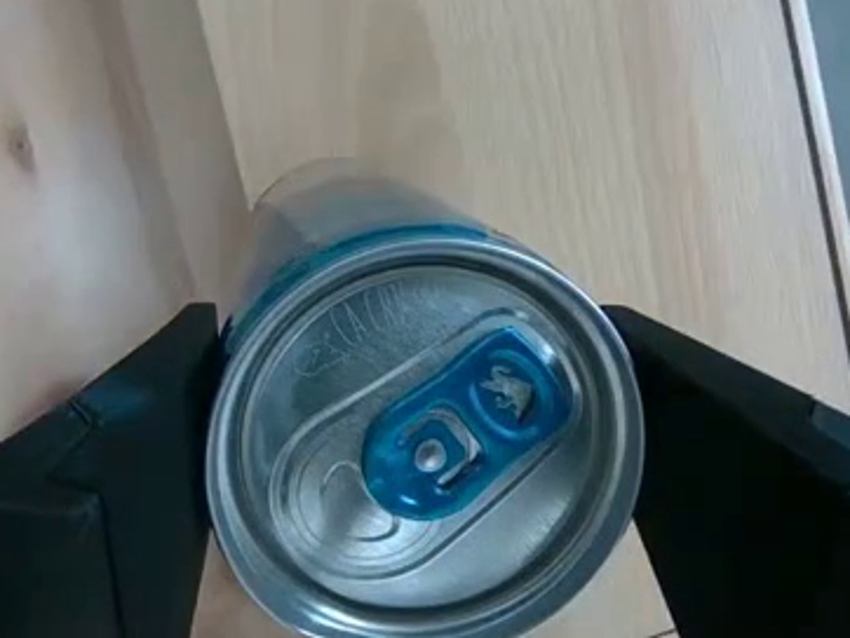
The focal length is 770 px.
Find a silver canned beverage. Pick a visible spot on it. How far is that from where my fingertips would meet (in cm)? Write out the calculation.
Where the fingertips would meet: pixel (435, 347), depth ≈ 10.9 cm
Silver canned beverage: pixel (426, 460), depth ≈ 9.1 cm
Ahead = object depth - fingertip depth = 9.1 - 10.9 = -1.8 cm
Right of the fingertips ≈ -0.3 cm
Down from the fingertips ≈ 1.1 cm
Straight-line distance = √(ahead² + right² + down²) = √((-1.8)² + (-0.3)² + 1.1²) = 2.1 cm
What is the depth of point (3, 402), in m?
0.283
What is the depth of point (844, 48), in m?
1.241
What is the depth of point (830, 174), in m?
0.288
